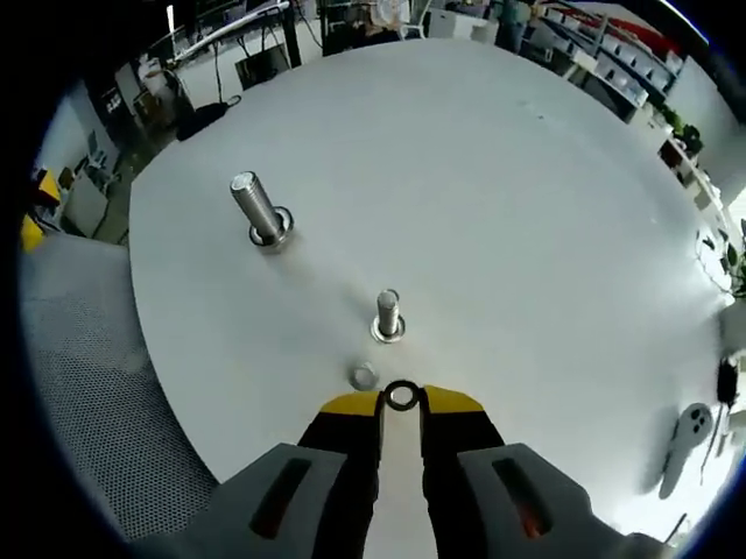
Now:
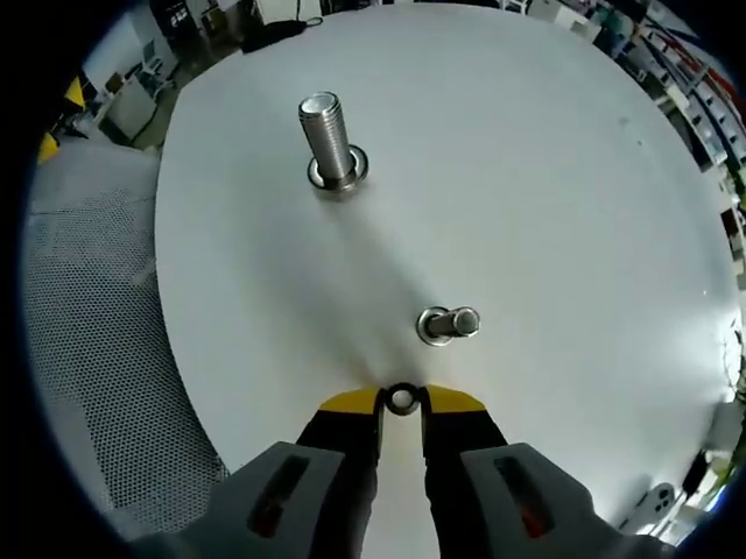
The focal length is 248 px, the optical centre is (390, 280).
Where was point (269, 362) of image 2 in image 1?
[255, 398]
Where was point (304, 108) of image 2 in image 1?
[233, 187]
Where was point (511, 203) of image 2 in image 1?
[419, 211]
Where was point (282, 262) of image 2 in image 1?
[247, 313]
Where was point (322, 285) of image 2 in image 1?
[281, 322]
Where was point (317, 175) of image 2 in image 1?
[257, 235]
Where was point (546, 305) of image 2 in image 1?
[475, 283]
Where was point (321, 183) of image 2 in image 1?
[260, 241]
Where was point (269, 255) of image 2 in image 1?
[235, 310]
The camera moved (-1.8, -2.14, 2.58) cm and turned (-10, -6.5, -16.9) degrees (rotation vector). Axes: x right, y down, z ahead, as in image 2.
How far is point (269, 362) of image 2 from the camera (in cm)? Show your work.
In image 1: (255, 398)
Lens distortion: too large to triangulate
Depth by eye ≈ 12.4 cm
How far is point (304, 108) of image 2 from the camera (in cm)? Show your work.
In image 1: (233, 187)
Lens distortion: too large to triangulate
Depth by eye ≈ 8.2 cm
